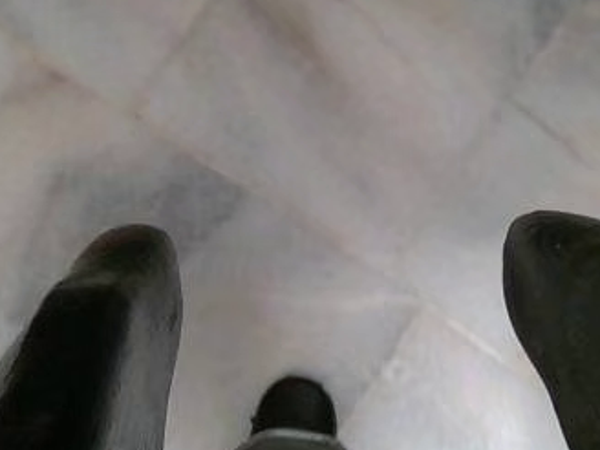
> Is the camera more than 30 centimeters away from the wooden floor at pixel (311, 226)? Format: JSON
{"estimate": null}
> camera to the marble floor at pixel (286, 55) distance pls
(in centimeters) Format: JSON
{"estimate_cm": 68.0}
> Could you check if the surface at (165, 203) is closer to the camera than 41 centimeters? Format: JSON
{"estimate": false}
